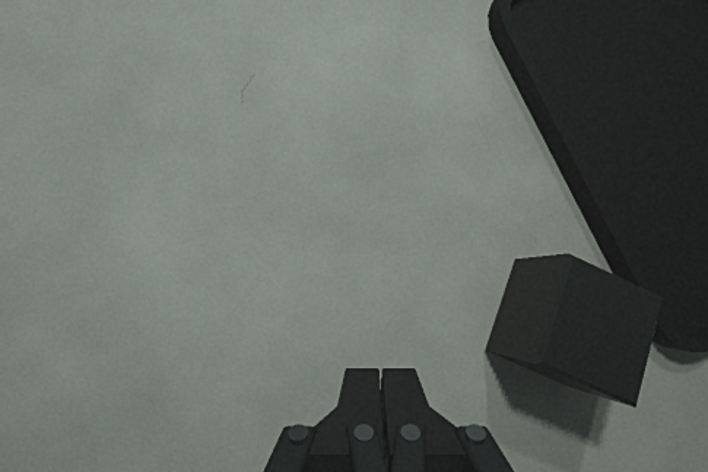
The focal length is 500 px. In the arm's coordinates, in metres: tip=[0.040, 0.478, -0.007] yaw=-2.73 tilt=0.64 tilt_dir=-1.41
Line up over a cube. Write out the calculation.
Cube: at (577, 326)
Spot straight below the gripper: (340, 354)
Error right in the image ≈ 0.076 m
Error up in the image ≈ 0.012 m
Image right, in the arm's axes = (cos(yaw), sin(yaw)) = (cos(-2.73), sin(-2.73)) = (-0.916, -0.400)
Image up, in the arm's axes = (-sin(yaw), cos(yaw)) = (0.400, -0.916)
Move = error right · image right + error up · image up = 0.076 · (-0.916, -0.400) + 0.012 · (0.400, -0.916) = (-0.065, -0.041) m
Target = tip + move = (0.040, 0.478) + (-0.065, -0.041) = (-0.025, 0.437) m
Length of the move = √((-0.065)² + (-0.041)²) = 0.077 m
Lined up before moving (within 0.02 m)? 0.077 ≥ 0.02, so no
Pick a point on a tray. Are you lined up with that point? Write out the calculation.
Tray: at (651, 119)
Spot straight below the gripper: (340, 354)
Error right in the image ≈ 0.153 m
Error up in the image ≈ 0.107 m
Image right, in the arm's axes = (cos(yaw), sin(yaw)) = (cos(-2.73), sin(-2.73)) = (-0.916, -0.400)
Image up, in the arm's axes = (-sin(yaw), cos(yaw)) = (0.400, -0.916)
Move = error right · image right + error up · image up = 0.153 · (-0.916, -0.400) + 0.107 · (0.400, -0.916) = (-0.097, -0.159) m
Target = tip + move = (0.040, 0.478) + (-0.097, -0.159) = (-0.057, 0.319) m
Length of the move = √((-0.097)² + (-0.159)²) = 0.186 m
Lined up (within 0.02 m)? 0.186 ≥ 0.02, so no
